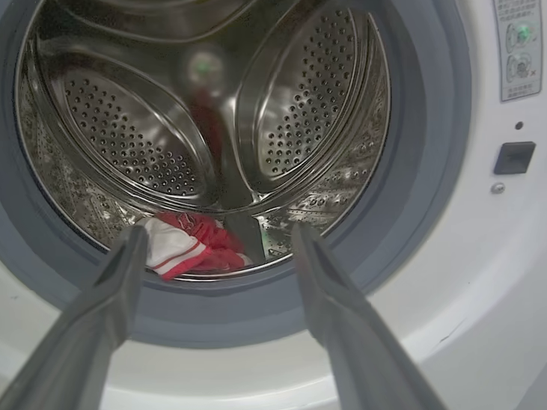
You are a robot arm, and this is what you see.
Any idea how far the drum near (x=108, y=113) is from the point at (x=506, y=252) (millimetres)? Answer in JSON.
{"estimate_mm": 568}
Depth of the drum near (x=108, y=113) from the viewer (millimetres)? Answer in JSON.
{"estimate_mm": 584}
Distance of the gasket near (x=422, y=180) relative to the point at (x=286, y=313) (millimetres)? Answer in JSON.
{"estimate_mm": 147}
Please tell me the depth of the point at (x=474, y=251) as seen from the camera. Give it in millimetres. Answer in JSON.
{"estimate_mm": 299}
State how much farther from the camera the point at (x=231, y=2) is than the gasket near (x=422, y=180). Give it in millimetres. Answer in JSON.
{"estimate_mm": 263}
